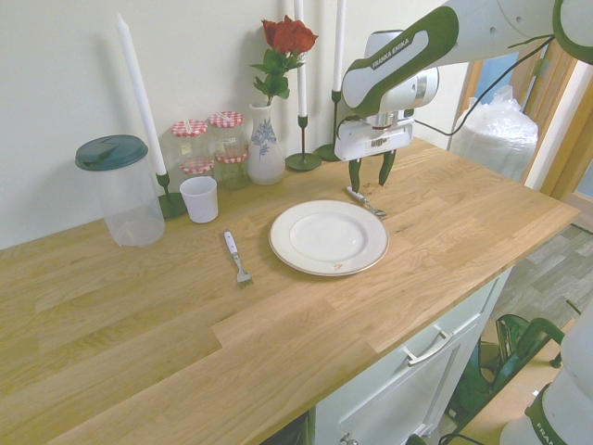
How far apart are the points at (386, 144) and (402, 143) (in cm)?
4.7
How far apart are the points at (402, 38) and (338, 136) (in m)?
0.28
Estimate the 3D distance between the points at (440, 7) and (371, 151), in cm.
36.9
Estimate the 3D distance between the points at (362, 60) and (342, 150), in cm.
20.9
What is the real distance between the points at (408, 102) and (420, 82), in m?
0.04
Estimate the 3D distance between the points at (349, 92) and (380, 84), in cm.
7.0
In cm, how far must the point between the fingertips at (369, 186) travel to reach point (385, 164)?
6.7
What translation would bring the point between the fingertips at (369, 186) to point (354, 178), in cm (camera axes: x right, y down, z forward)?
-4.5, -1.5, -5.2
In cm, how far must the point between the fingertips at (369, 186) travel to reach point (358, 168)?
8.3
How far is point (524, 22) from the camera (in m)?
0.42
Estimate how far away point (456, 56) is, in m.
0.49
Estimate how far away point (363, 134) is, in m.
0.80
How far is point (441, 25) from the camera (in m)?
0.47
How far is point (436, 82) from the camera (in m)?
0.65
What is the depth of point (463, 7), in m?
0.46
